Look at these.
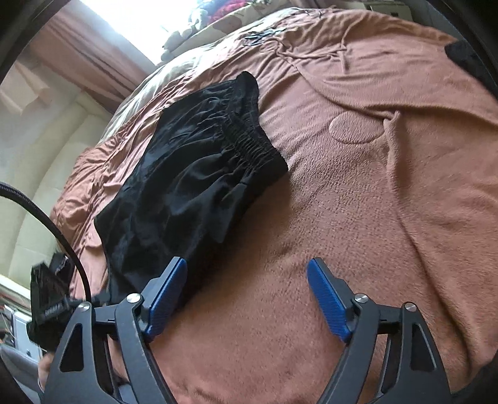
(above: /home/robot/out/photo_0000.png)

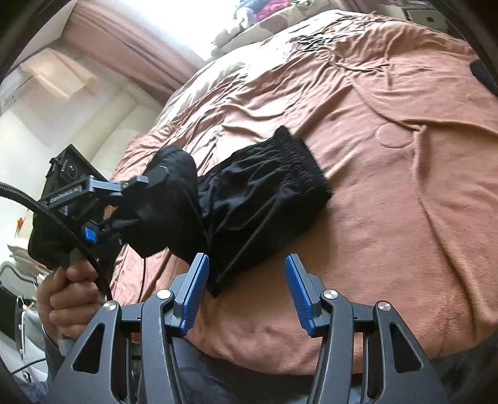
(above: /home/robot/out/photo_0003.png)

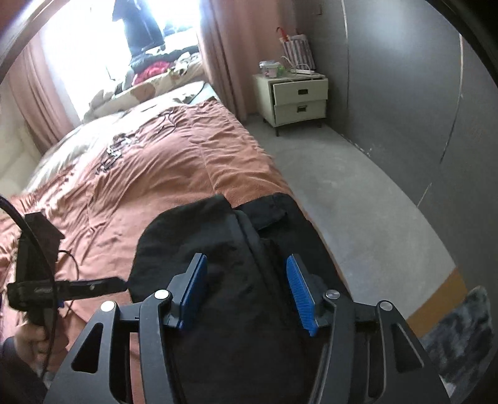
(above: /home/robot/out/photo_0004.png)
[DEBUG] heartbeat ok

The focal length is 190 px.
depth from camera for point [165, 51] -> The distance between the lens and point [165, 51] is 126.2 centimeters.
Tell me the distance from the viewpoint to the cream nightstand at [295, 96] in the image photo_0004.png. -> Seen from the camera, the cream nightstand at [295, 96] in the image photo_0004.png lies at a depth of 116.5 centimeters.
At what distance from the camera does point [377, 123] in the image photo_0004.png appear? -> The estimated depth of point [377, 123] in the image photo_0004.png from the camera is 91.4 centimeters.
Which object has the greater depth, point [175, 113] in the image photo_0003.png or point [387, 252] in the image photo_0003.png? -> Measured from the camera, the farther of point [175, 113] in the image photo_0003.png and point [387, 252] in the image photo_0003.png is point [175, 113] in the image photo_0003.png.
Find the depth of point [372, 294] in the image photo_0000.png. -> From where the picture was taken, point [372, 294] in the image photo_0000.png is about 11.2 centimeters away.
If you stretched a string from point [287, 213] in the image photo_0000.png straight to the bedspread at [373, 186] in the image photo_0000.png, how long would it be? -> From point [287, 213] in the image photo_0000.png to the bedspread at [373, 186] in the image photo_0000.png it is 8.3 centimeters.
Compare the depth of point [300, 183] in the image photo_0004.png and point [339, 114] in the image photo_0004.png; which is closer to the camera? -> Of point [300, 183] in the image photo_0004.png and point [339, 114] in the image photo_0004.png, the shallower in depth is point [300, 183] in the image photo_0004.png.
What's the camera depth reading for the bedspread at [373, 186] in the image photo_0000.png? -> The bedspread at [373, 186] in the image photo_0000.png lies at roughly 14.7 centimeters from the camera.
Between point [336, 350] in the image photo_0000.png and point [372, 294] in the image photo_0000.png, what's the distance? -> The segment joining point [336, 350] in the image photo_0000.png and point [372, 294] in the image photo_0000.png has a length of 4.6 centimeters.
